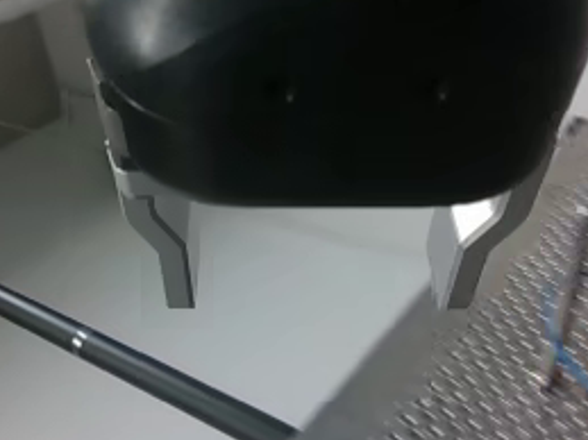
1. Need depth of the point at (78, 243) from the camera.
2.01 metres.
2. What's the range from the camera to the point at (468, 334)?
0.58 metres.
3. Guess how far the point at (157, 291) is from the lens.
1.78 metres.
